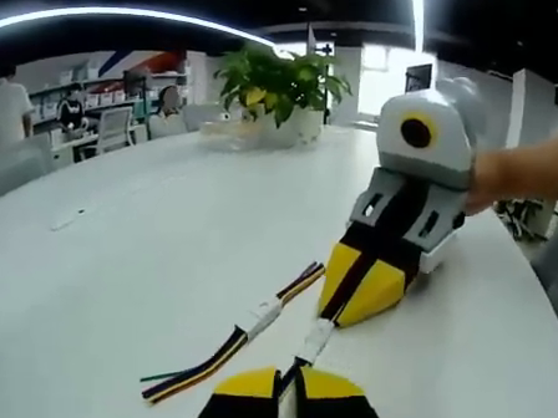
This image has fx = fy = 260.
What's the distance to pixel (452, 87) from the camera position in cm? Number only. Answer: 15.7
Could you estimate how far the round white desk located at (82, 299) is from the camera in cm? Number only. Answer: 15.5
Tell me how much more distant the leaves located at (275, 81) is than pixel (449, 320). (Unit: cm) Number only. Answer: 48.3
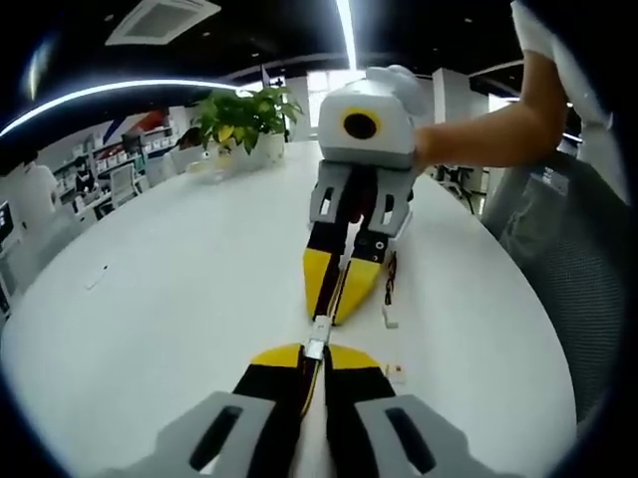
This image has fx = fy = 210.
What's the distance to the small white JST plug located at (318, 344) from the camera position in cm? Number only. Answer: 12.4
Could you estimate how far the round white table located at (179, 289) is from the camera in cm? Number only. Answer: 18.1
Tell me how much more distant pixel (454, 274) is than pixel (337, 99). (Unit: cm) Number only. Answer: 5.3
